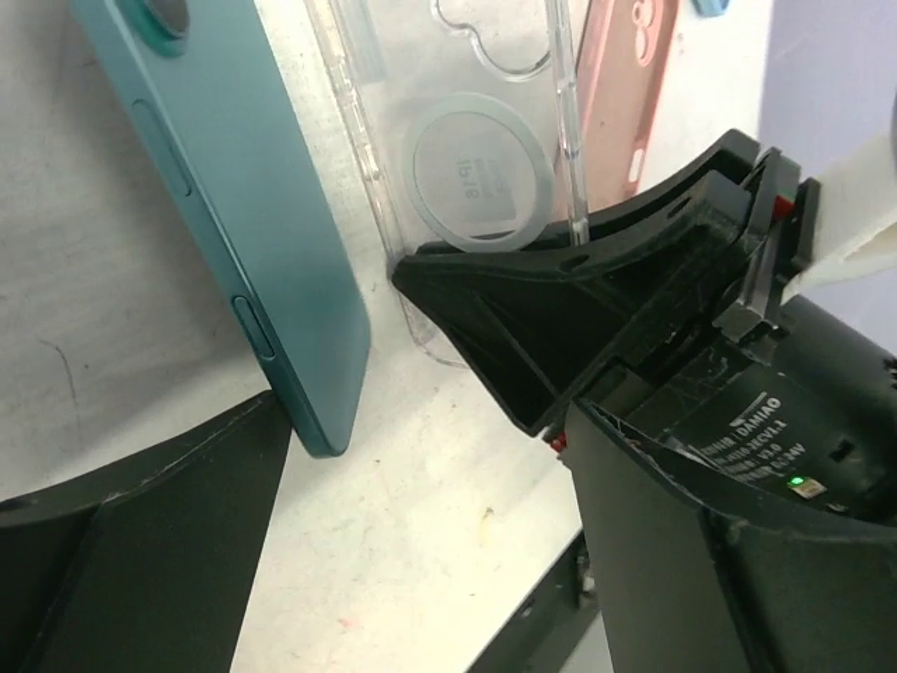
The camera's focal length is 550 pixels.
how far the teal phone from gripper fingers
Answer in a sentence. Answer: Distance from the claw tips to the teal phone is estimated at 9.5 centimeters.
